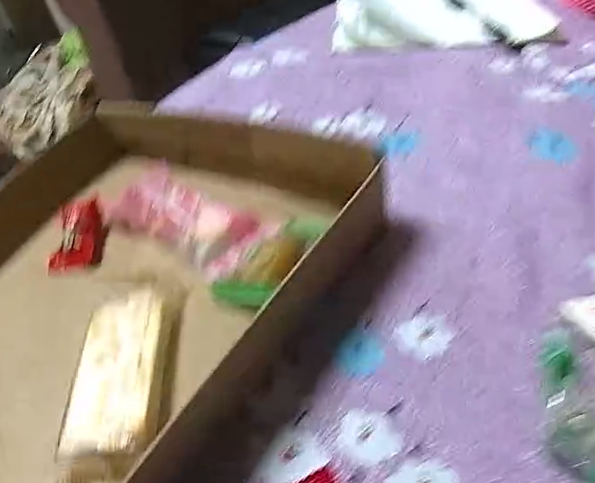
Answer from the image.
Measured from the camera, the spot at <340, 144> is 22.2 centimeters away.
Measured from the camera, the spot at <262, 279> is 20.5 centimeters away.
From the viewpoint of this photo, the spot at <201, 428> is 15.6 centimeters away.
